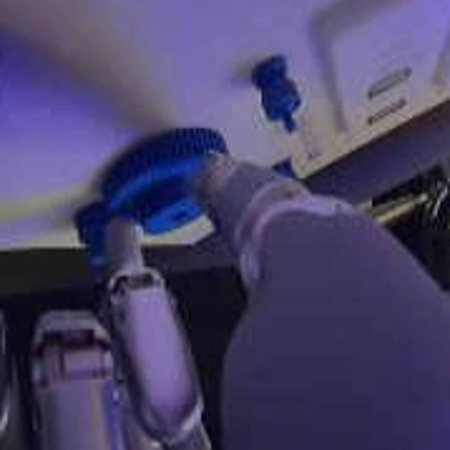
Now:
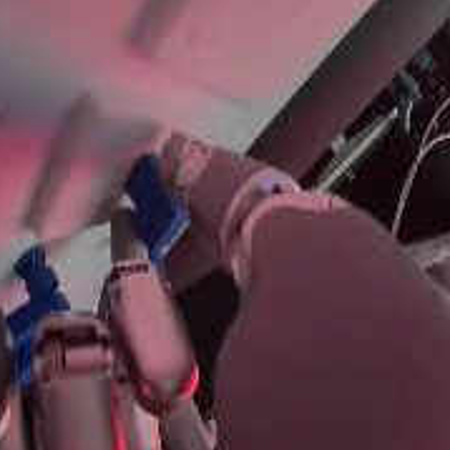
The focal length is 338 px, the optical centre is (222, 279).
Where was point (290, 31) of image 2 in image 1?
out of view
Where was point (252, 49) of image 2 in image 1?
out of view
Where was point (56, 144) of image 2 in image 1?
out of view
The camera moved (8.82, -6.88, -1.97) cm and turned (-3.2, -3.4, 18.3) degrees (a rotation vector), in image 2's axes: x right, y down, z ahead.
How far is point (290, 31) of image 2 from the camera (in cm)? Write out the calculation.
Match in image 1: out of view, so can't triangulate
Estimated depth ≈ 13.8 cm
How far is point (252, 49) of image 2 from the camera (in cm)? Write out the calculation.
Match in image 1: out of view, so can't triangulate
Estimated depth ≈ 12.9 cm
